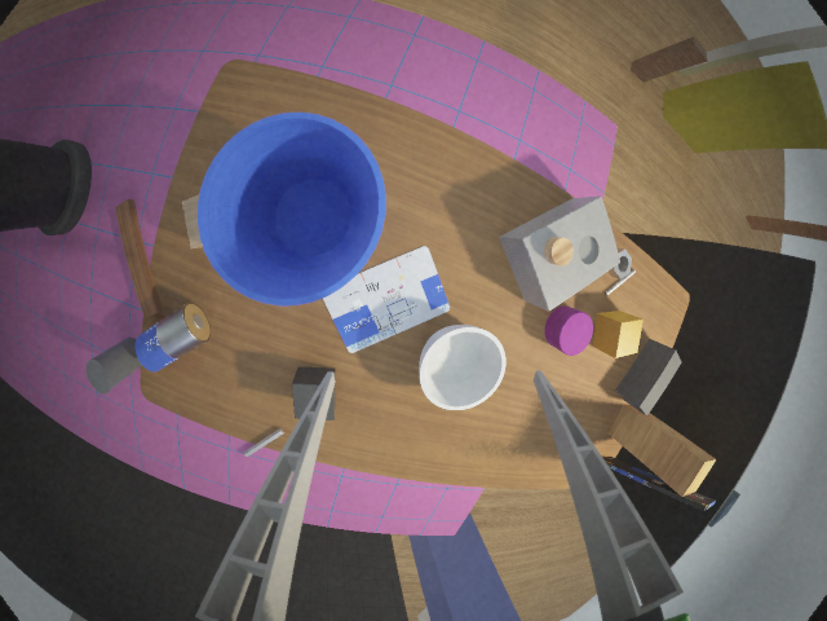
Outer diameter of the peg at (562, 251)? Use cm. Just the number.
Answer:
2.0
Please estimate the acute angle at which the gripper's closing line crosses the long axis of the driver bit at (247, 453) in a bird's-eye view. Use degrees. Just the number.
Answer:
34
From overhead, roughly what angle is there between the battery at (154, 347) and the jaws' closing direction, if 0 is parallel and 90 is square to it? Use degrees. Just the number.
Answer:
23
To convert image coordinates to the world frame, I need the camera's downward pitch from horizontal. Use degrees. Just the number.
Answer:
72
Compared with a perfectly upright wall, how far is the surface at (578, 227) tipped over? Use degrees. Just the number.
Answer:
90
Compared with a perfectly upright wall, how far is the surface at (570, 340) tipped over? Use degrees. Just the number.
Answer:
90
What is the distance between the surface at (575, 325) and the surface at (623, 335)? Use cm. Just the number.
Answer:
5.8
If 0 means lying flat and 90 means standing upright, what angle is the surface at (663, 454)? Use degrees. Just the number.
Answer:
90
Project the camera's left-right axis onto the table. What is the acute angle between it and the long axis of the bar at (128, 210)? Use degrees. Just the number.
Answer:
76
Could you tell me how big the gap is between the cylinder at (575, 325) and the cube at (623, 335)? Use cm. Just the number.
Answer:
2.6
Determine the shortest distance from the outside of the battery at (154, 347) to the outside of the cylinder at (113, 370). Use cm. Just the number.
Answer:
2.0
